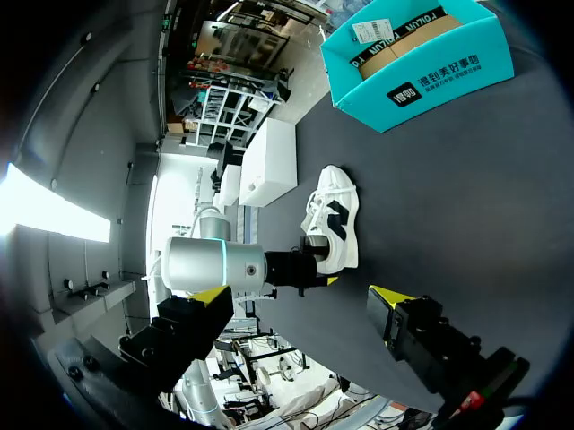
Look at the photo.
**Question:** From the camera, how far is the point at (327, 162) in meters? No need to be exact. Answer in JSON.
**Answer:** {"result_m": 0.58}

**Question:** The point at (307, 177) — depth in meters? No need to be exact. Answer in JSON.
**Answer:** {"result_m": 0.68}

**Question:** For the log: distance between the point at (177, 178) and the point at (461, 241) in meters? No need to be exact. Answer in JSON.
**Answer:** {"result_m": 5.39}

